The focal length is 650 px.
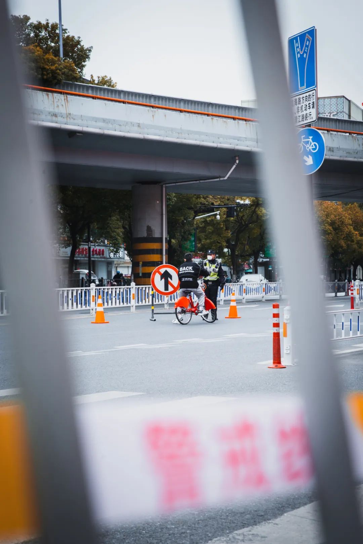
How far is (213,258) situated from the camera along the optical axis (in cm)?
1836

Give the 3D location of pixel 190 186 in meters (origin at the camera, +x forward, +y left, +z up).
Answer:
(31.66, -0.42, 4.17)

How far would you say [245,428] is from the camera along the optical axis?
5.57 m

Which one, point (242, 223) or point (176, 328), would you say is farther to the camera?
point (242, 223)

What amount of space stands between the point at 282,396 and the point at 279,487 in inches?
123

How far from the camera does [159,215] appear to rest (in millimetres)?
30047

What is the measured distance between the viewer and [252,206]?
51.9 m

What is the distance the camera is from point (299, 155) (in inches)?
54.1

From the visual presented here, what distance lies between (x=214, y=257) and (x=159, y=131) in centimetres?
816

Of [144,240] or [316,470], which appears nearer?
[316,470]

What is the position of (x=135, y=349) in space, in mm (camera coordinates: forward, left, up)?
(12000, 848, -1439)

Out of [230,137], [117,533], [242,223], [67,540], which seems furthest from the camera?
[242,223]

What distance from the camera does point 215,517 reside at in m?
3.68

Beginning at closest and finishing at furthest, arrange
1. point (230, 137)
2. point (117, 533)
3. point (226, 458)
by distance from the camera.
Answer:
point (117, 533)
point (226, 458)
point (230, 137)

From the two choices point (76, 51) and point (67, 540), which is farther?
point (76, 51)

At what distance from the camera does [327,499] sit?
4.32 feet

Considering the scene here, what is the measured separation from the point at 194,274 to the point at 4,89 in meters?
16.1

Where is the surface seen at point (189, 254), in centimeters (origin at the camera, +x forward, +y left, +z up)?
(1706, -21, 46)

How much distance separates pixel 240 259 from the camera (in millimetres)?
63594

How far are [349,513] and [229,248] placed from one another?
185 feet

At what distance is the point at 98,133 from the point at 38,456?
22.9m

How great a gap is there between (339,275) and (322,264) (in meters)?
73.4

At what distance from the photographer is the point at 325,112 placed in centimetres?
4775
